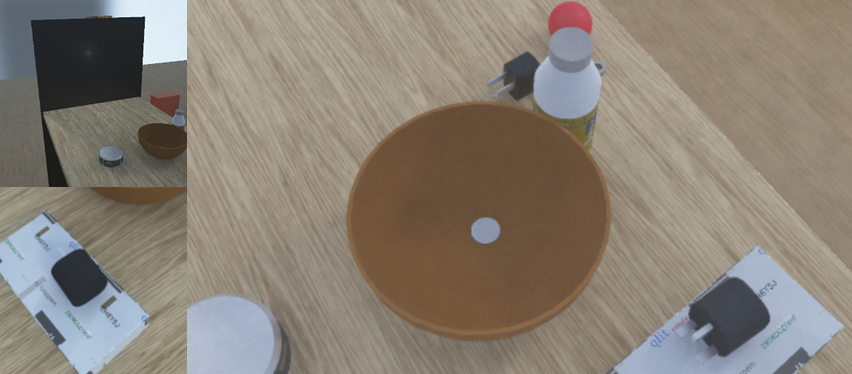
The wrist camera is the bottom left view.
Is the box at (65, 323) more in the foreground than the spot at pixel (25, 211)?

Yes.

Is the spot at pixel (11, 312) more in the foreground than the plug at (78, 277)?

No.

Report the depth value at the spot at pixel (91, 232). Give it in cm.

Approx. 38.8 cm.

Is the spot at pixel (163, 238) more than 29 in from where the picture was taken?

No.

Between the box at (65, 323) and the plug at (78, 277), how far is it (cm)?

Approx. 5.1 cm.

